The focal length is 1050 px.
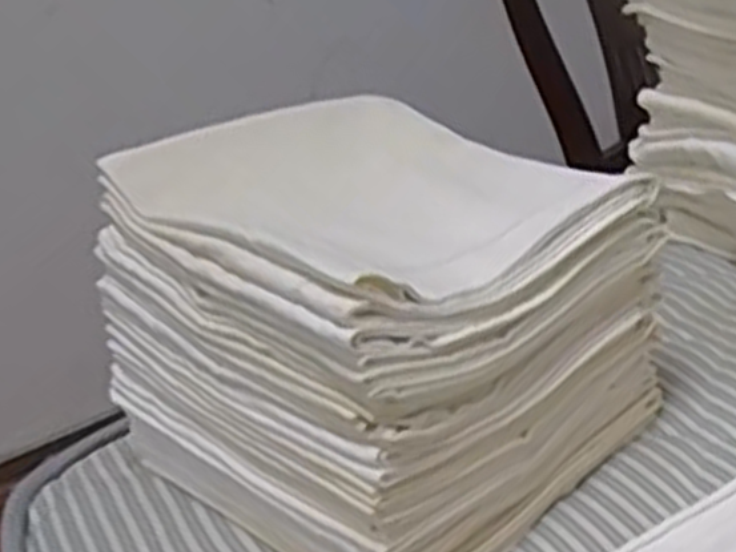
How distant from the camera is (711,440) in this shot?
0.562 m

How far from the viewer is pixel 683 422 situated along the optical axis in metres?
0.584

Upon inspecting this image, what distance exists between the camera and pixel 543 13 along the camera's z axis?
138.3 centimetres

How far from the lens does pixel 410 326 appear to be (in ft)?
1.580

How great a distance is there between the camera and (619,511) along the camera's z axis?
533 millimetres

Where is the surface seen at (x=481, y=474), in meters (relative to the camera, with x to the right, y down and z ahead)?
(0.056, 0.098, 0.516)

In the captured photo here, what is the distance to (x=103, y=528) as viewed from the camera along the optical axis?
647 millimetres

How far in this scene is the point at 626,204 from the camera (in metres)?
0.532

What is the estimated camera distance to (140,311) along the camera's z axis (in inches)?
25.17

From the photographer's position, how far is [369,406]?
18.54 inches

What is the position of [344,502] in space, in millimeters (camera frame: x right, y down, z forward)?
(-9, 106, 508)

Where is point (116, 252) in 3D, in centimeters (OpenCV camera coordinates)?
(-12.9, -1.1, 64.0)

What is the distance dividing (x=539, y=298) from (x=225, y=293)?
0.512ft
